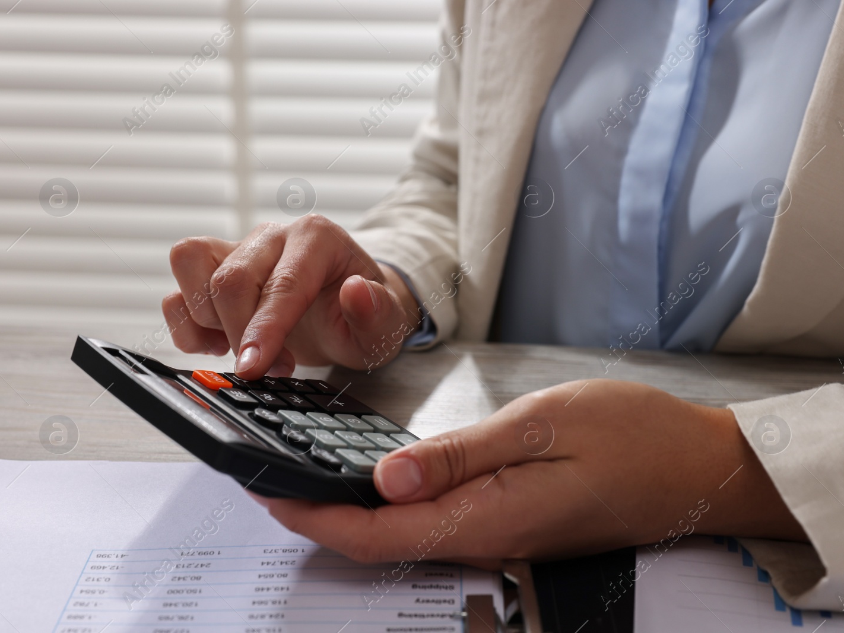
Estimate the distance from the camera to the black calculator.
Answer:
0.337 m, roughly.
